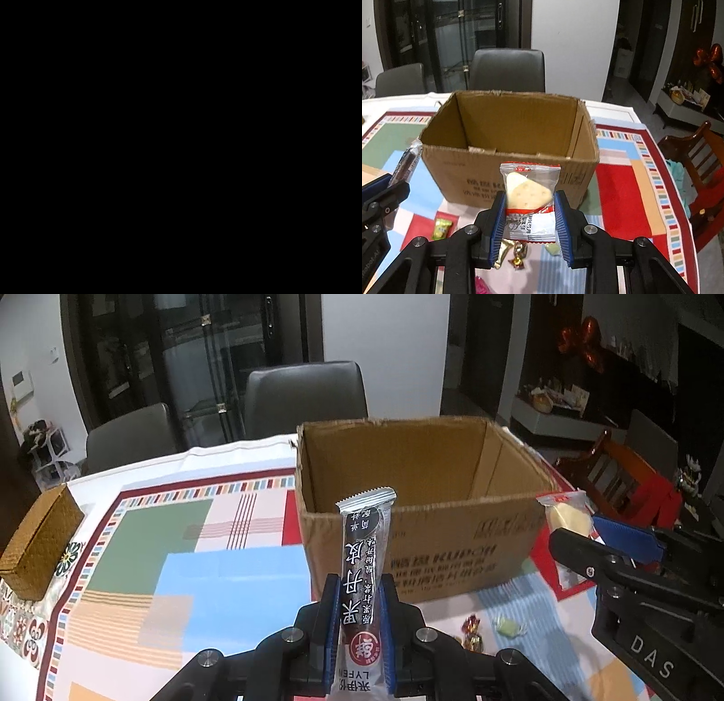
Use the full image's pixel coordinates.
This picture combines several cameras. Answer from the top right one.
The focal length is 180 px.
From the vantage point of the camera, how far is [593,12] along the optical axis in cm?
92.0

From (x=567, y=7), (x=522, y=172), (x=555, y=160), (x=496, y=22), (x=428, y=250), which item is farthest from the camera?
(x=496, y=22)

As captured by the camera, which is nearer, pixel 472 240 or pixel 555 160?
pixel 472 240

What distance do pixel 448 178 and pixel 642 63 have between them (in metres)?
3.28

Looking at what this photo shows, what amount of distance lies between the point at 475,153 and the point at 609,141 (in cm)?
37.4

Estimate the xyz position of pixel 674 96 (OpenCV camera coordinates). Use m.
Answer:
(1.558, -0.578, 1.634)

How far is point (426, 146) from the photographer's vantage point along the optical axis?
18.5 centimetres

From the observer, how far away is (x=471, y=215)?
0.900 feet

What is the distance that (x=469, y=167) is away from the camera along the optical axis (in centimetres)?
20.4

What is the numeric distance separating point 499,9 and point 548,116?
1216 mm

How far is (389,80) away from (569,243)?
1.04m

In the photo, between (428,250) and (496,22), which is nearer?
(428,250)

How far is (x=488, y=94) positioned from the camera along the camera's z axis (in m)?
0.29

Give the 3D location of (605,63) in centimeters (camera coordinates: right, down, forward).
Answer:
(47.3, -61.0, 117.0)

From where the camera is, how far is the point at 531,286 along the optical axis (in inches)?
7.88

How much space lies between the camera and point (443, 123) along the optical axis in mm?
260

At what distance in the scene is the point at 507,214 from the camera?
0.11 meters
